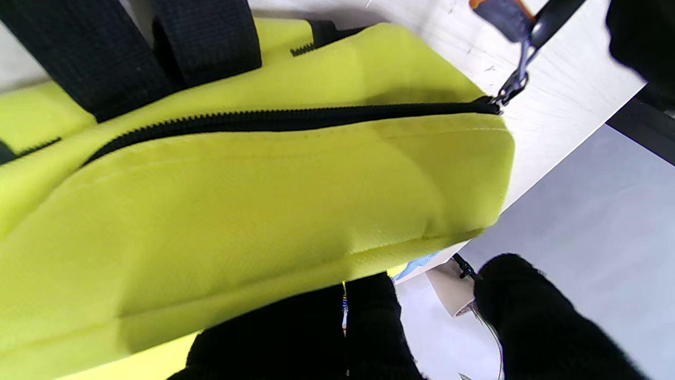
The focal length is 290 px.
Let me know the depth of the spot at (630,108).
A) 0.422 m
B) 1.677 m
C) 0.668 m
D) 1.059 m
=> C)
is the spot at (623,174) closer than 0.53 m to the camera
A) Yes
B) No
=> B)
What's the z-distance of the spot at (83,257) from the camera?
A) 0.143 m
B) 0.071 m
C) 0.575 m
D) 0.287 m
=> B)
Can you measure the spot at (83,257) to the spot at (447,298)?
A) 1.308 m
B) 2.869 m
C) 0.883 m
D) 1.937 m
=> C)
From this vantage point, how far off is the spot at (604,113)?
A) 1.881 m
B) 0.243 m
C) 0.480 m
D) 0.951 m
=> C)
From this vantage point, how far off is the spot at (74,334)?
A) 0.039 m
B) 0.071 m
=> B)
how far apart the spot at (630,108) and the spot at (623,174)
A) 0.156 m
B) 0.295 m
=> A)
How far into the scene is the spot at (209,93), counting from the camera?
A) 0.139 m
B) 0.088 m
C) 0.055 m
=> B)
